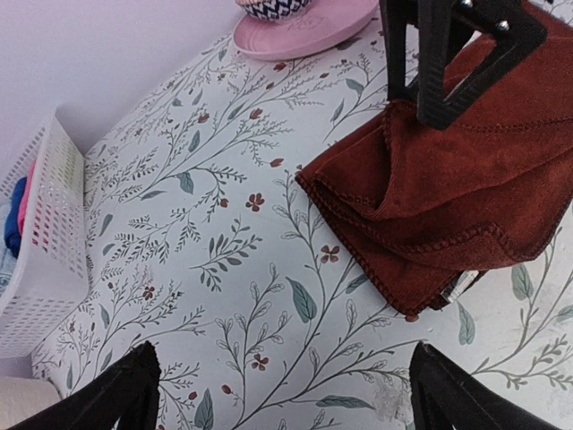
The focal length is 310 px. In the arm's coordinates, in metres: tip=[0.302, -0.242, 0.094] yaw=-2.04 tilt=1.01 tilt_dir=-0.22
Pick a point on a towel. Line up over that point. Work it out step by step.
Towel: at (428, 205)
Going straight down, the gripper lands at: (339, 365)
Error right in the picture ≈ 0.066 m
Error up in the picture ≈ 0.085 m
Picture right, in the arm's axes = (cos(yaw), sin(yaw)) = (cos(-2.04), sin(-2.04)) = (-0.452, -0.892)
Picture up, in the arm's axes = (-sin(yaw), cos(yaw)) = (0.892, -0.452)
Move = error right × picture right + error up × picture up = 0.066 × (-0.452, -0.892) + 0.085 × (0.892, -0.452) = (0.046, -0.097) m
Target = tip + move = (0.302, -0.242) + (0.046, -0.097) = (0.348, -0.339) m
Distance to move = √(0.046² + (-0.097)²) = 0.107 m
Lined up already (within 0.02 m)? 0.107 ≥ 0.02, so no
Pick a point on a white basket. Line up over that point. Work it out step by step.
White basket: at (48, 286)
Going straight down, the gripper lands at: (339, 365)
Error right in the picture ≈ -0.253 m
Error up in the picture ≈ 0.049 m
Picture right, in the arm's axes = (cos(yaw), sin(yaw)) = (cos(-2.04), sin(-2.04)) = (-0.452, -0.892)
Picture up, in the arm's axes = (-sin(yaw), cos(yaw)) = (0.892, -0.452)
Move = error right × picture right + error up × picture up = -0.253 × (-0.452, -0.892) + 0.049 × (0.892, -0.452) = (0.158, 0.204) m
Target = tip + move = (0.302, -0.242) + (0.158, 0.204) = (0.460, -0.038) m
Distance to move = √(0.158² + 0.204²) = 0.258 m
Lined up already (within 0.02 m)? 0.258 ≥ 0.02, so no
